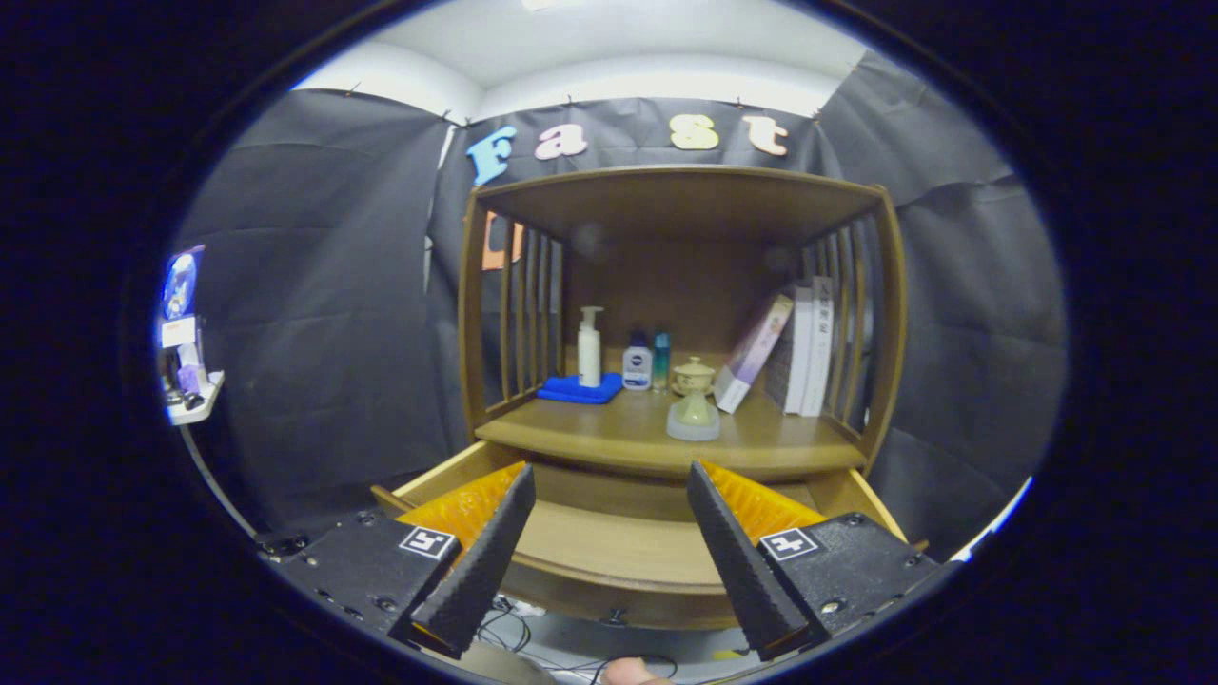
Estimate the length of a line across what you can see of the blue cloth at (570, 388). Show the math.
Physical span ≈ 15.5 cm
Edges: (540, 388), (620, 388)
Apparent span = 620 - 540 = 80 px
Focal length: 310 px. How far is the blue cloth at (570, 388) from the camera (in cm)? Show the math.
Distance = focal length · physical span / apparent span = 310 · 15.5 / 80 = 60.1 cm
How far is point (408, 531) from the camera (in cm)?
6.5
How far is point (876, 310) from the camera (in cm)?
75.5
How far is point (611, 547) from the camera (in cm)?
30.9
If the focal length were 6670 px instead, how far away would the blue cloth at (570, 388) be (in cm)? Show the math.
Distance = focal length · physical span / apparent span = 6670 · 15.5 / 80 = 1292.3 cm
